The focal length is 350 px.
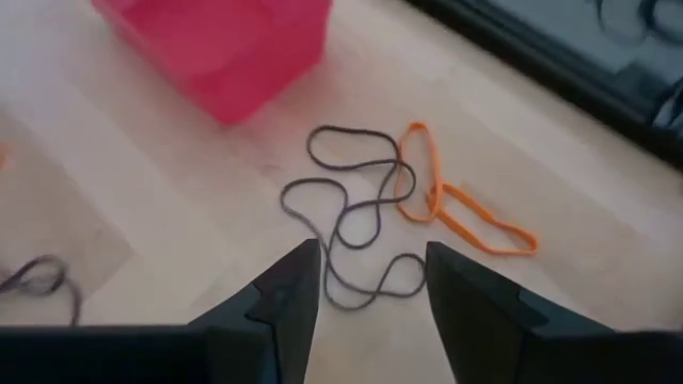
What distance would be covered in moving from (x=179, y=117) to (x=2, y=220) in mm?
130

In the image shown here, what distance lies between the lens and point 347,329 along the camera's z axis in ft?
0.668

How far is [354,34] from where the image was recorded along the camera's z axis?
0.968ft

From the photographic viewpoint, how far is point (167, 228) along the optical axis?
0.226 meters

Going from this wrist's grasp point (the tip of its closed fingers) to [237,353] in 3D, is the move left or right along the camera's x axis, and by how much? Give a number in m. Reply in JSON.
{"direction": "left", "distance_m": 0.023}

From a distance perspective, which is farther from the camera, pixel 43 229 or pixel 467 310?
pixel 43 229

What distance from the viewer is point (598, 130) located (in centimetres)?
26.0

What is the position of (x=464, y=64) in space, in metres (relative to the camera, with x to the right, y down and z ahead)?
(0.100, -0.106, 0.284)

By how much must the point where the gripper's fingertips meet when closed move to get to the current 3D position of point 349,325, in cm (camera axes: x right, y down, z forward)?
(-0.7, 6.0, 9.5)

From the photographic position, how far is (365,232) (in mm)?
227

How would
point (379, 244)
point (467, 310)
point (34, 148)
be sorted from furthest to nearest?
point (34, 148), point (379, 244), point (467, 310)

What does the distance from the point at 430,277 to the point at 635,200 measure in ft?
0.744

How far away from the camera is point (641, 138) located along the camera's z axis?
252 millimetres

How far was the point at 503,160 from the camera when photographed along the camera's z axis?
0.816ft

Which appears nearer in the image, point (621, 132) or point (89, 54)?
point (621, 132)

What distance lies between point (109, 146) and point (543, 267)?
310mm

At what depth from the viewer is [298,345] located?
0.250 ft

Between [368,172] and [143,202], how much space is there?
155 millimetres

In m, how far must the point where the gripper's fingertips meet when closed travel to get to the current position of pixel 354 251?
0.114

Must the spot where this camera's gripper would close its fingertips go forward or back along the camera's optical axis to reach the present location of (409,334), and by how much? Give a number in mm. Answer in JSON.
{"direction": "forward", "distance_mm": 94}

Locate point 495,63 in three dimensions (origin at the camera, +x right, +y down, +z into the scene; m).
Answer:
(0.126, -0.108, 0.285)

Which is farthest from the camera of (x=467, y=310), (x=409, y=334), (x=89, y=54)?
(x=89, y=54)

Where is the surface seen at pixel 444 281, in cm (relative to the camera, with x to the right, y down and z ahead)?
(2.6, 2.3, 8.9)

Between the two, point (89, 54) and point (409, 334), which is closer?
point (409, 334)

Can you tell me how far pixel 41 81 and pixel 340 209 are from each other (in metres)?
0.258

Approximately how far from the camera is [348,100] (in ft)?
0.879

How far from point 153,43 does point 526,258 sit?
0.328m
